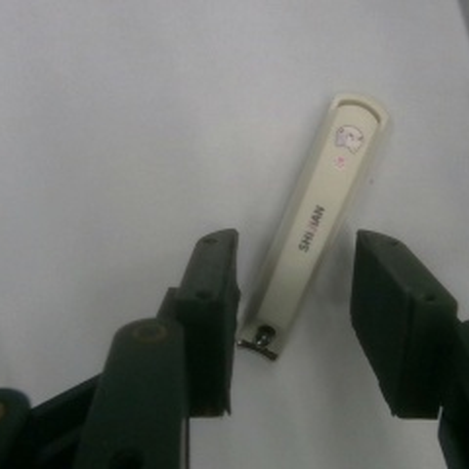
is the white nail clipper near [337, 163] thinner than 3 cm across
yes
Looking at this picture, how long is the white nail clipper near [337, 163]? Tell me briefly.
close to 7.2 cm
What's the depth of the white nail clipper near [337, 163] in this frame? Tell me briefly.
It's about 10.6 cm away.
